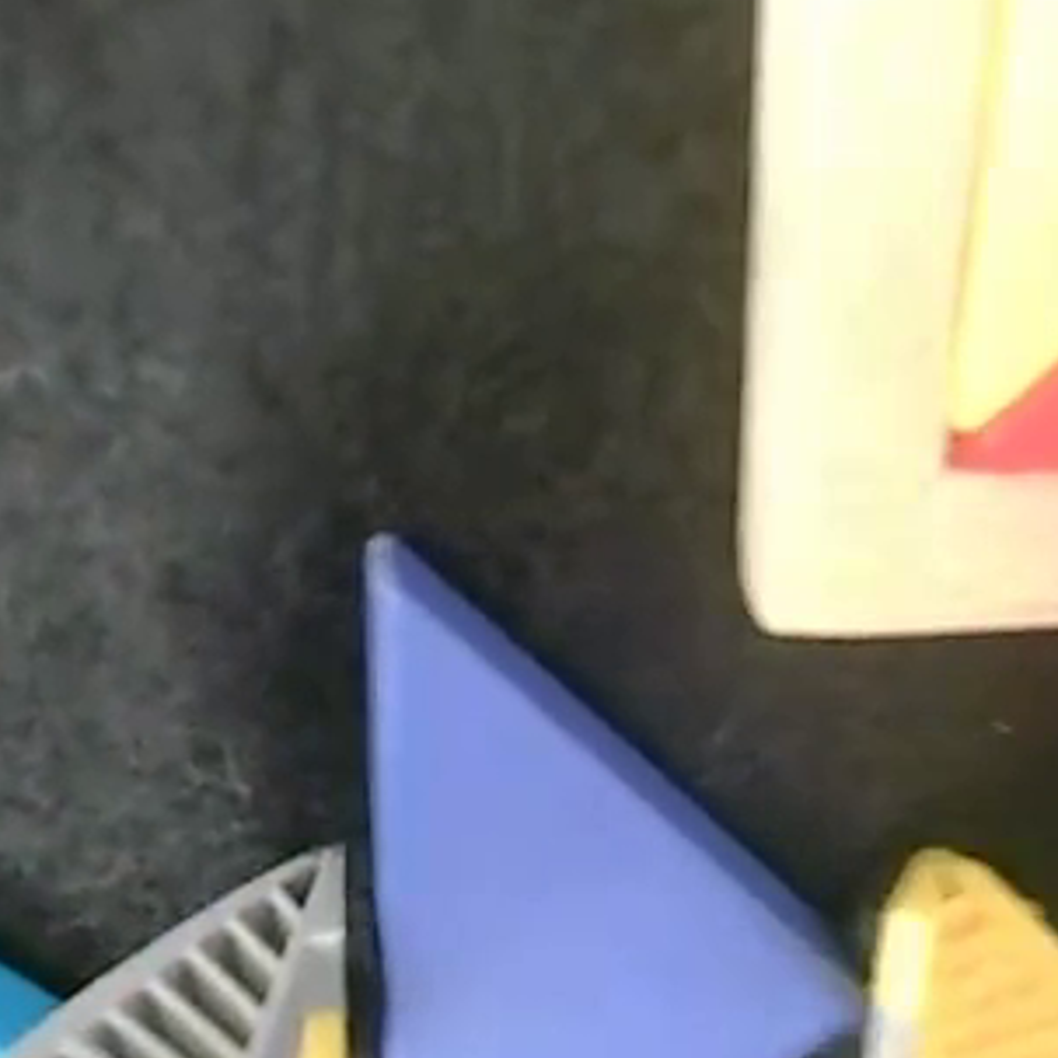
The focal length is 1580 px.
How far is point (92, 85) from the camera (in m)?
0.084
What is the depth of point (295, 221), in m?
0.088
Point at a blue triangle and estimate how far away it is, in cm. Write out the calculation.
Pixel: (605, 975)
Opposite edges: (377, 932), (817, 923)
Apparent size = √((817 - 377)² + (932 - 923)²) = 440 px
Real size ≈ 3.1 cm
Distance = focal length × real size / apparent size = 1580 × 3.1 / 440 = 11.1 cm
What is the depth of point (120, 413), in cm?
9.4
